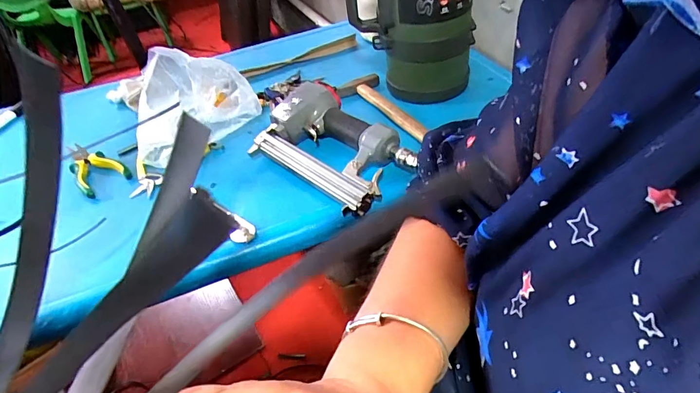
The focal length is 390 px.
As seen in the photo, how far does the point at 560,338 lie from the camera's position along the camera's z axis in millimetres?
186

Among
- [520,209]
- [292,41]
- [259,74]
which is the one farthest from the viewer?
[292,41]

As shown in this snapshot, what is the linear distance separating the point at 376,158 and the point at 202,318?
27.93 inches

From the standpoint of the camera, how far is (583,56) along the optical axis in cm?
18.8

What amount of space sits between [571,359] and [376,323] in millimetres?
109

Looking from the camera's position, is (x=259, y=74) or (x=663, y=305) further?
(x=259, y=74)

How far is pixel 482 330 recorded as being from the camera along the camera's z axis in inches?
9.70

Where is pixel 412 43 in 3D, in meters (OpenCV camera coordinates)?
(0.097, -0.238, 0.609)

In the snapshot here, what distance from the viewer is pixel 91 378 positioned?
124 millimetres

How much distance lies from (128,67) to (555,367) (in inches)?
112.03

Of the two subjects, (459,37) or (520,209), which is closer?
(520,209)

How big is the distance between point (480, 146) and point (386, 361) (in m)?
0.173

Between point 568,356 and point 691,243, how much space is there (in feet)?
0.229

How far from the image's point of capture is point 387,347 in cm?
23.2

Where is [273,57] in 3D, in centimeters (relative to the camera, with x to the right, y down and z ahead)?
(-19.0, -34.8, 97.7)

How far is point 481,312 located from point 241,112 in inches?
20.01

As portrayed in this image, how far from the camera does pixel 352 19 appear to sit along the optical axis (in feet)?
2.077

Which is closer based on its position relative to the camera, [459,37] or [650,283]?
[650,283]

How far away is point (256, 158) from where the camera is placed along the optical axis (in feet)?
1.981

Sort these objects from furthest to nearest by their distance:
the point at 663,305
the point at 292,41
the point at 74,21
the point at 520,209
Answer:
the point at 74,21
the point at 292,41
the point at 520,209
the point at 663,305

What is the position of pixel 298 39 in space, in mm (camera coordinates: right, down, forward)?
(-124, -381, 946)

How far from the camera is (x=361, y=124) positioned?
1.899 feet

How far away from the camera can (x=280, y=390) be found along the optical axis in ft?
0.562
